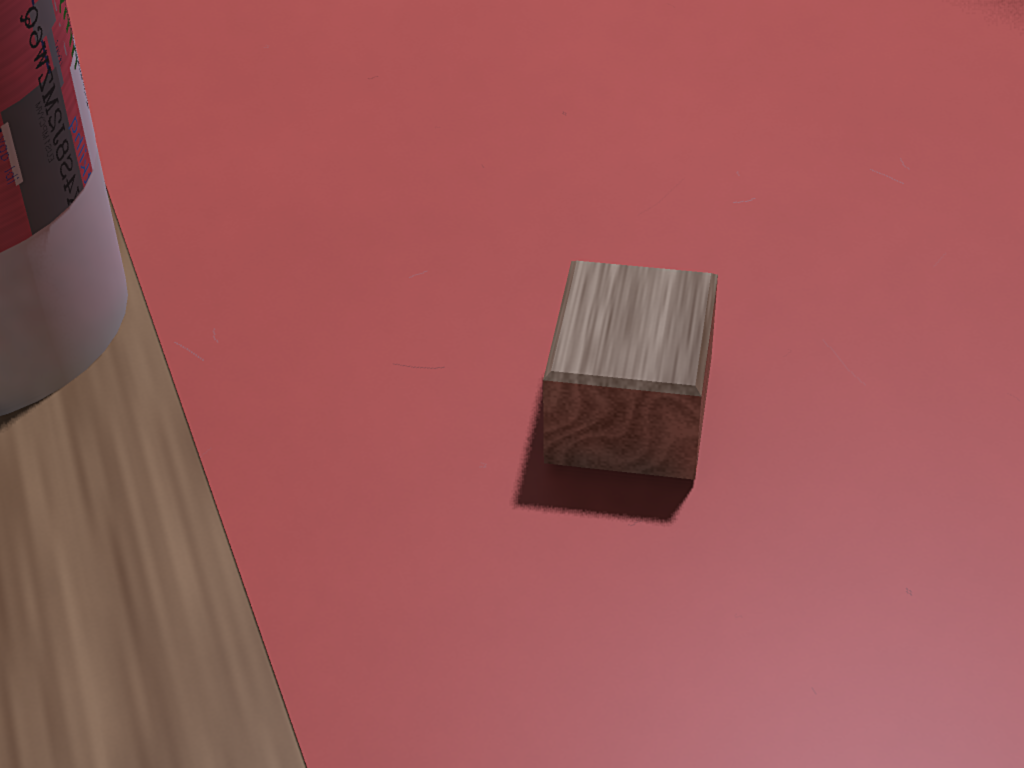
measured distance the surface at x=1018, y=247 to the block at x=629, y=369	12.0cm
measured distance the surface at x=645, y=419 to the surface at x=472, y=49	16.9cm
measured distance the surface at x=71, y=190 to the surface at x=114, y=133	9.4cm
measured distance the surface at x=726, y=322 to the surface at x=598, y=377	6.0cm
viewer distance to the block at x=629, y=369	33.7cm
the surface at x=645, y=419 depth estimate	33.9cm
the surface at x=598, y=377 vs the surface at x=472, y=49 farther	the surface at x=472, y=49
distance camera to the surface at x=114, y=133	44.6cm
